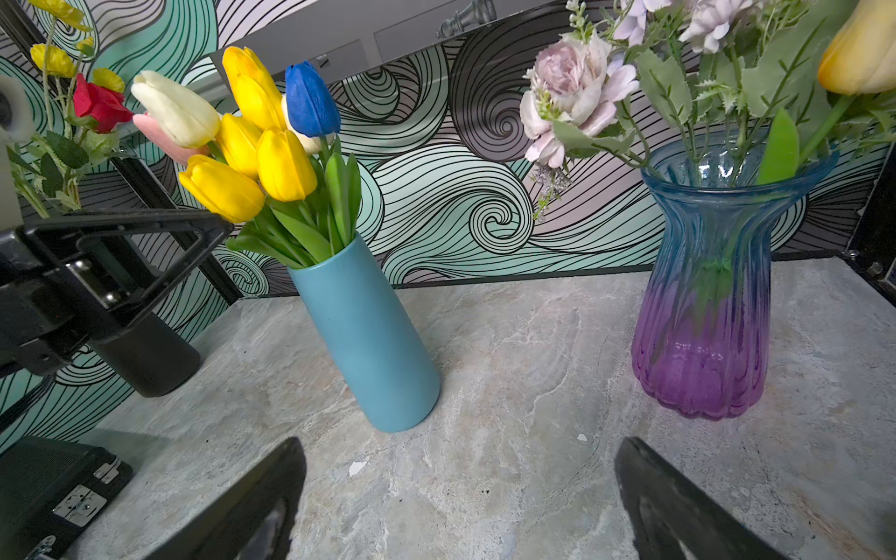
- Moving forward 40 centimetres along where it's aimed, does the hand stay short of the blue vase at <350, 298>?
A. No B. Yes
- A. No
- In 3D, how far are the fingertips from the yellow tulip bud at <287, 176>?
A. 19.8 centimetres B. 10.8 centimetres
- A. 19.8 centimetres
- Lateral shift needed to align the end effector with the blue vase at <350, 298>?
A. 9.4 centimetres to the right B. 9.4 centimetres to the left
- B. 9.4 centimetres to the left
